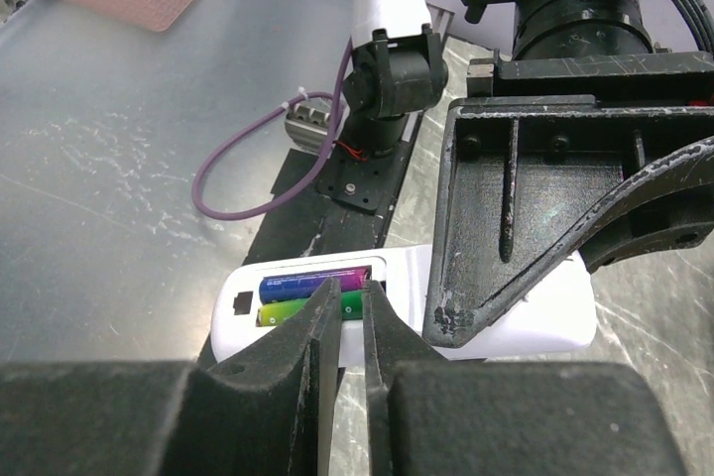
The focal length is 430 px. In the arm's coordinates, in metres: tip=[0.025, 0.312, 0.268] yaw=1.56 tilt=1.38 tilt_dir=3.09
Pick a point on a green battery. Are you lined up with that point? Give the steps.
Green battery: pixel (351, 311)
Where the gripper would land, going straight down: (309, 399)
Offset right in the image ≈ 0.001 m
Offset up in the image ≈ -0.006 m (as if seen from straight overhead; perspective puts the point's pixel above the landing spot)
Image right, in the arm's axes = (cos(yaw), sin(yaw)) = (cos(1.56), sin(1.56)) = (0.011, 1.000)
Image up, in the arm's axes = (-sin(yaw), cos(yaw)) = (-1.000, 0.011)
Move = offset right × image right + offset up × image up = 0.001 × (0.011, 1.000) + (-0.006) × (-1.000, 0.011) = (0.006, 0.001) m
Target = tip + move = (0.025, 0.312) + (0.006, 0.001) = (0.031, 0.313) m
Length of the move = √(0.006² + 0.001²) = 0.006 m
Lined up (within 0.02 m)? 0.006 < 0.02, so yes
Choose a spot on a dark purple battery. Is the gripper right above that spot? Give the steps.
Dark purple battery: pixel (290, 287)
Where the gripper would land, going straight down: (309, 399)
Offset right in the image ≈ -0.021 m
Offset up in the image ≈ 0.007 m
Image right, in the arm's axes = (cos(yaw), sin(yaw)) = (cos(1.56), sin(1.56)) = (0.011, 1.000)
Image up, in the arm's axes = (-sin(yaw), cos(yaw)) = (-1.000, 0.011)
Move = offset right × image right + offset up × image up = -0.021 × (0.011, 1.000) + 0.007 × (-1.000, 0.011) = (-0.007, -0.021) m
Target = tip + move = (0.025, 0.312) + (-0.007, -0.021) = (0.018, 0.291) m
Length of the move = √((-0.007)² + (-0.021)²) = 0.022 m
Lined up (within 0.02 m)? 0.022 ≥ 0.02, so no
